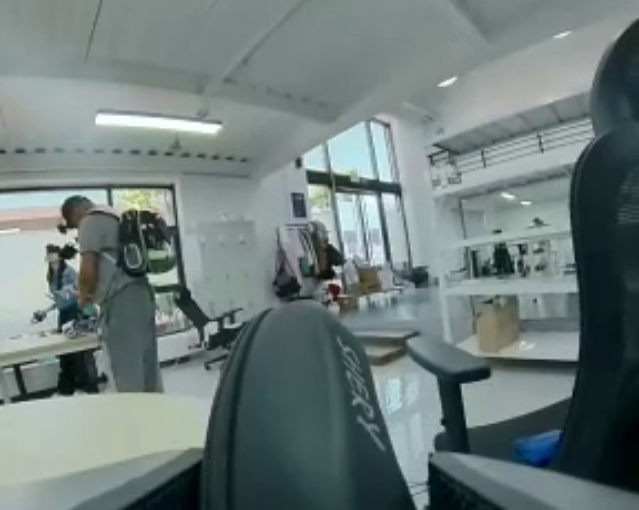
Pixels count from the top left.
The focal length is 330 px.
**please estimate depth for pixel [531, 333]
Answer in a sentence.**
Along the camera's viewing axis, pixel [531, 333] is 2.49 m out.

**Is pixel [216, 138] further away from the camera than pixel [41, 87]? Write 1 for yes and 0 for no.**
1

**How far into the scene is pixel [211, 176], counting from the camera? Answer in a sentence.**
As far as I can tell, pixel [211, 176] is 4.86 m from the camera.

